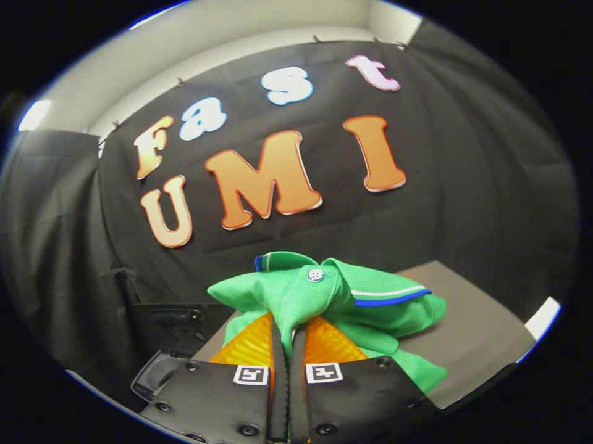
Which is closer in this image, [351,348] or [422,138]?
[351,348]

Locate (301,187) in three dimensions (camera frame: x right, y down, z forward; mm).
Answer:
(17, -142, 711)

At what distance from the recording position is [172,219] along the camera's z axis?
79.3 cm

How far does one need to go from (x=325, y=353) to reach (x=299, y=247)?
2.167ft

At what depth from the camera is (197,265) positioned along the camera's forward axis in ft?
2.648

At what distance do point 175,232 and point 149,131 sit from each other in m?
0.715

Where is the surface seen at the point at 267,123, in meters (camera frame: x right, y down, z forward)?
(-0.109, -0.452, 0.714)

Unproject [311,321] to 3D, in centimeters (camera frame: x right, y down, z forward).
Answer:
(1.0, 7.2, 11.4)

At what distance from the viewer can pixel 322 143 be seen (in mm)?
695

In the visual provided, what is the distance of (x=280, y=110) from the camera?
2.319 ft

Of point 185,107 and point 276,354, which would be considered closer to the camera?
point 276,354

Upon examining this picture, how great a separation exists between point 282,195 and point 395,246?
0.481 metres

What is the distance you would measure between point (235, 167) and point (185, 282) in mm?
662

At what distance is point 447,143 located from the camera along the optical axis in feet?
2.086

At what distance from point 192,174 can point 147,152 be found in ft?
1.349

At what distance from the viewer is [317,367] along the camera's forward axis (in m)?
0.062

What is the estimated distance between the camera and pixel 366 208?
0.704 meters

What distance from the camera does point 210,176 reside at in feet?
2.462

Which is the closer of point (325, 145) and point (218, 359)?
point (218, 359)

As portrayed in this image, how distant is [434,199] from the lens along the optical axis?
67.0 centimetres

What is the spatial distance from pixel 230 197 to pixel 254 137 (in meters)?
0.289
